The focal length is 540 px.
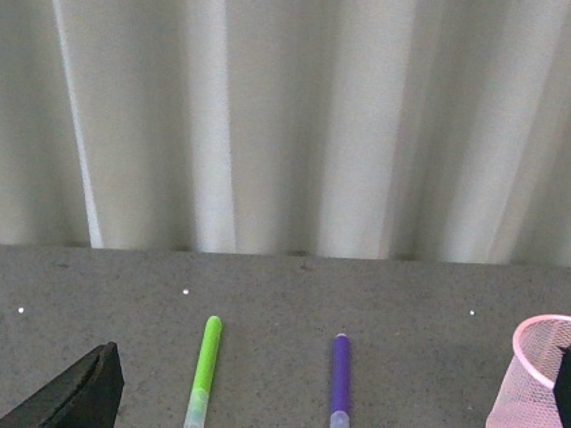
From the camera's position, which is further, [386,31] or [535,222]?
[535,222]

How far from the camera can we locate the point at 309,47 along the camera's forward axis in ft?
1.84

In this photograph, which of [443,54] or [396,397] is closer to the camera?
[396,397]

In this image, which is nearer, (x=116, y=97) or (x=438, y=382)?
(x=438, y=382)

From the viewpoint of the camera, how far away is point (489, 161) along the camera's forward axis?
599 millimetres

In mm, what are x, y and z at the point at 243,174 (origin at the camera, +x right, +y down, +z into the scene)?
(-46, -43, 603)

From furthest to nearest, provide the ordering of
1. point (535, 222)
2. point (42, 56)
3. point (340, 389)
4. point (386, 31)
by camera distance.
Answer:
point (535, 222), point (42, 56), point (386, 31), point (340, 389)

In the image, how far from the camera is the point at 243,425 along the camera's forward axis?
424 mm

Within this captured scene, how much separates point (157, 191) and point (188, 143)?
0.07 m

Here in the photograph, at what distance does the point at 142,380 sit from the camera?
465 mm

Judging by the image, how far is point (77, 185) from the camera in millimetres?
643

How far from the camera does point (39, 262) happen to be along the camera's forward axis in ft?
2.04

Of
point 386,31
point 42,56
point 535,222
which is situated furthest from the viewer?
point 535,222

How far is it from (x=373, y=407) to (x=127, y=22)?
0.43 meters

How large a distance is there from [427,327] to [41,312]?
396mm

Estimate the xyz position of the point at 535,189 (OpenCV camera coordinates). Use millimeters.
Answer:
(296, -28, 640)

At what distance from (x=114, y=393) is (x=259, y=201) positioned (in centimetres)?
53.7

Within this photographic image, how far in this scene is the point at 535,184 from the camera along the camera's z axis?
635mm

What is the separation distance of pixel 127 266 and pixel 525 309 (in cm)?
45.2

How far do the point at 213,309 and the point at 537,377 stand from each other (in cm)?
31.8

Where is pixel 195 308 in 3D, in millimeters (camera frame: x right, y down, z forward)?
(-95, 99, 559)

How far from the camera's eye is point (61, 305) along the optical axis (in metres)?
0.56

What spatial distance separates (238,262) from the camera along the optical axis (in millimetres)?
645
